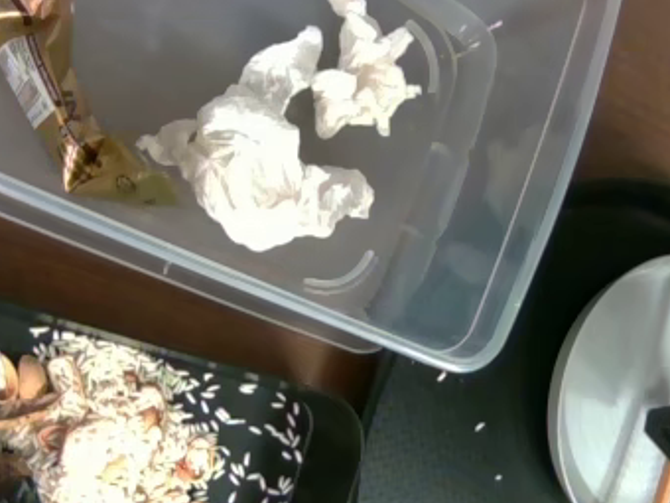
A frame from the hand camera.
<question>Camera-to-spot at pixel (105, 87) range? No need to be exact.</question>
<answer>The spot at pixel (105, 87) lies at roughly 28 centimetres from the camera.</answer>
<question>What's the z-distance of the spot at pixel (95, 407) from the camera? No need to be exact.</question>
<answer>From the viewpoint of this photo, the spot at pixel (95, 407) is 27 centimetres away.</answer>
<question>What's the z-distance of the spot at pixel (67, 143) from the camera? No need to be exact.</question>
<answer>The spot at pixel (67, 143) is at a depth of 25 centimetres.</answer>
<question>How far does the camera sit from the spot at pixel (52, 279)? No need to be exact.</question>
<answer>The spot at pixel (52, 279) lies at roughly 28 centimetres from the camera.</answer>
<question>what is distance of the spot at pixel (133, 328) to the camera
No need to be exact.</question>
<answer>Along the camera's viewing axis, the spot at pixel (133, 328) is 29 centimetres out.</answer>
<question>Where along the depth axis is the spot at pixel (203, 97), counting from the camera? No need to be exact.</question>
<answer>The camera is separated from the spot at pixel (203, 97) by 30 centimetres.</answer>
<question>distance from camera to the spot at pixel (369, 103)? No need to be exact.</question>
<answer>The depth of the spot at pixel (369, 103) is 30 centimetres.</answer>
